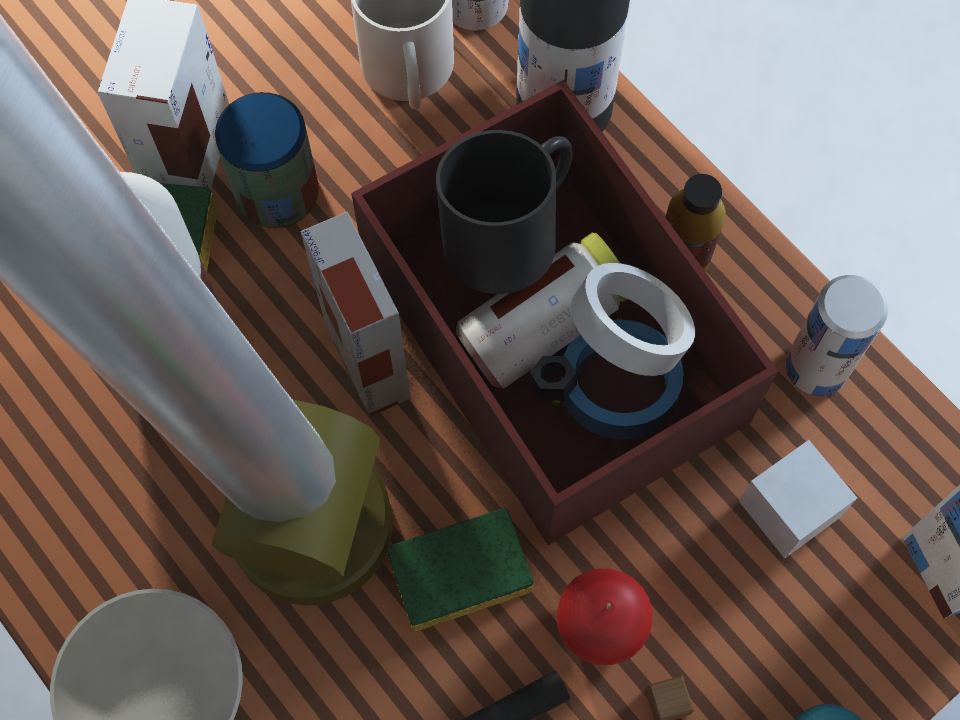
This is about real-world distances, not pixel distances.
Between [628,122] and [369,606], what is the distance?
0.494 metres

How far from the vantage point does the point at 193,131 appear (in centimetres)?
118.8

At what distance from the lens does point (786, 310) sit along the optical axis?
48.25 inches

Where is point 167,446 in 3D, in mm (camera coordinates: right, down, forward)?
(-259, 72, 1182)

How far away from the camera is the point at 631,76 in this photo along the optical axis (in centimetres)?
216.2

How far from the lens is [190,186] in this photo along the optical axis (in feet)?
4.022

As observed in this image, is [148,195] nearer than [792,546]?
Yes

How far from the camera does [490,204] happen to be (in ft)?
3.858

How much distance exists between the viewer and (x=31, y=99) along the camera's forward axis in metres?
0.583

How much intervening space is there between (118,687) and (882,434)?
64.8 cm

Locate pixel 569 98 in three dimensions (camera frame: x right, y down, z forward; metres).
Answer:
(0.073, -0.213, 1.164)

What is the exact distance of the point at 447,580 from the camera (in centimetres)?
111.0

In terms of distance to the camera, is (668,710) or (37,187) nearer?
(37,187)

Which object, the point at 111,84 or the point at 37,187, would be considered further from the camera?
the point at 111,84

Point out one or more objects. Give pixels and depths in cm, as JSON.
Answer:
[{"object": "nut", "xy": [550, 368], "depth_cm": 115.2}]

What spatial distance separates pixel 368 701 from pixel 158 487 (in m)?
0.247

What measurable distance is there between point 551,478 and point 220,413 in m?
0.399

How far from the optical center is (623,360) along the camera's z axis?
1.065 metres
